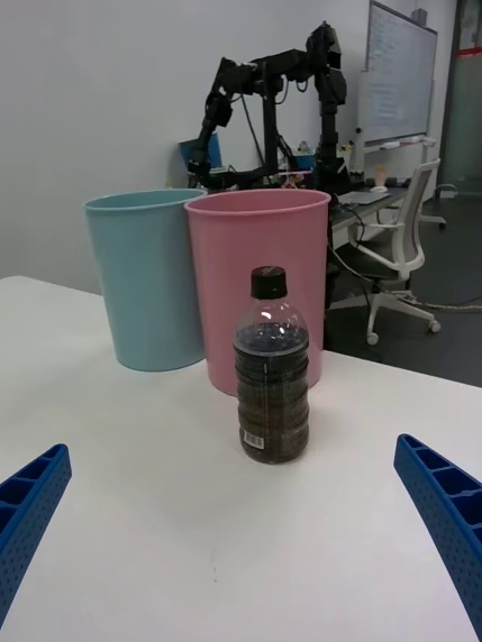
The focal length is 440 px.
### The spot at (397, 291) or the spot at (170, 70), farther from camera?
The spot at (397, 291).

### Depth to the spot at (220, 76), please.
108 cm.

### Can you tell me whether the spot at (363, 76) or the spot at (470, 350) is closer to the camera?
The spot at (470, 350).

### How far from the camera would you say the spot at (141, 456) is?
44 cm.

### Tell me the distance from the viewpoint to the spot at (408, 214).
224 cm.

